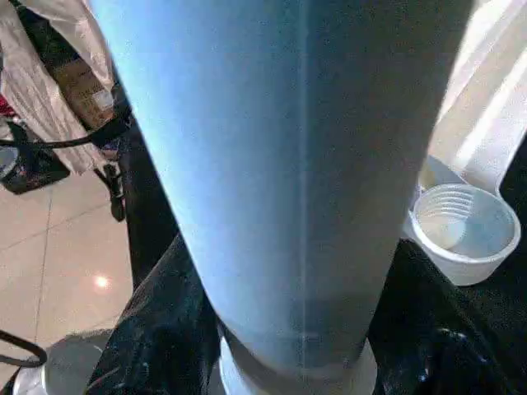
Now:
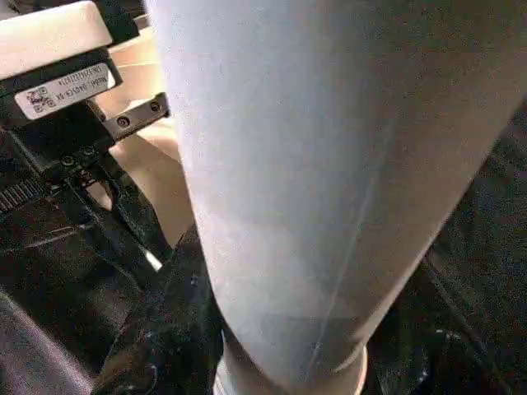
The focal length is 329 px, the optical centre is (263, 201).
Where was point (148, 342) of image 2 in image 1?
on the gripper
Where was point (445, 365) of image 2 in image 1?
on the gripper
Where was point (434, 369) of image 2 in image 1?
on the gripper
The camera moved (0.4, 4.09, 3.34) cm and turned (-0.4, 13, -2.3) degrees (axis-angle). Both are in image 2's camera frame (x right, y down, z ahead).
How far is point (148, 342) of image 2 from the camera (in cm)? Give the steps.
In image 1: it moves with the camera, so can't triangulate
Estimated depth ≈ 6.2 cm
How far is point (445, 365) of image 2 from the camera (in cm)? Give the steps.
In image 1: it moves with the camera, so can't triangulate
Estimated depth ≈ 6.5 cm
